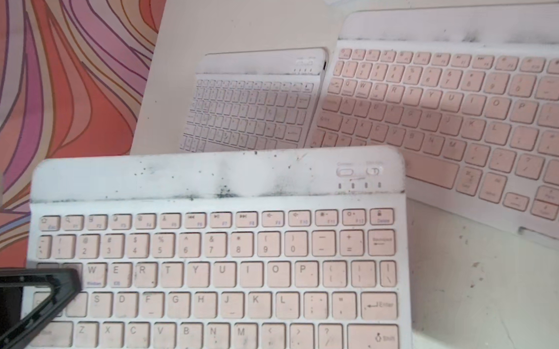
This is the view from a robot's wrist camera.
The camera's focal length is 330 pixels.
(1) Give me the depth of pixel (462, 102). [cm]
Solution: 24.8 cm
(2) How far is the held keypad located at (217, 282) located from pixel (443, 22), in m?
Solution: 0.265 m
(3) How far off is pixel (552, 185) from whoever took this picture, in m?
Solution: 0.195 m
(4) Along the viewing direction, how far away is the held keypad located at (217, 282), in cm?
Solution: 20.9 cm
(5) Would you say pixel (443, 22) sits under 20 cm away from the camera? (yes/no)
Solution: no
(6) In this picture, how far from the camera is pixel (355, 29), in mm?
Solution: 343 mm
